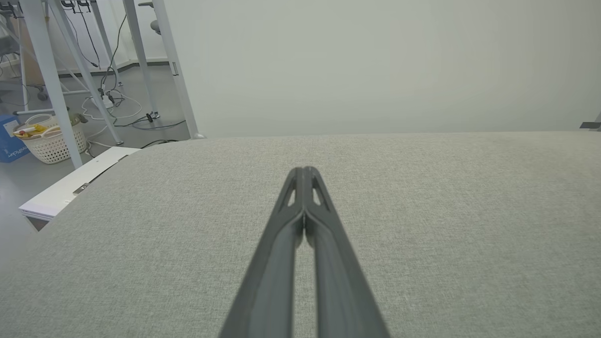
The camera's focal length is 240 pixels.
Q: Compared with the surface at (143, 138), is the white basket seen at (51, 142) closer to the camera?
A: yep
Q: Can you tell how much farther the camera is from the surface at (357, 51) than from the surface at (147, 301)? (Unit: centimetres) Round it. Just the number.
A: 37
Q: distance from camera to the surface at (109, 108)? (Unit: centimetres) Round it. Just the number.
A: 172
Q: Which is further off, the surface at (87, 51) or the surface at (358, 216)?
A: surface at (87, 51)
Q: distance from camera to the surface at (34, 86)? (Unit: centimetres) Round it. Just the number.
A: 198
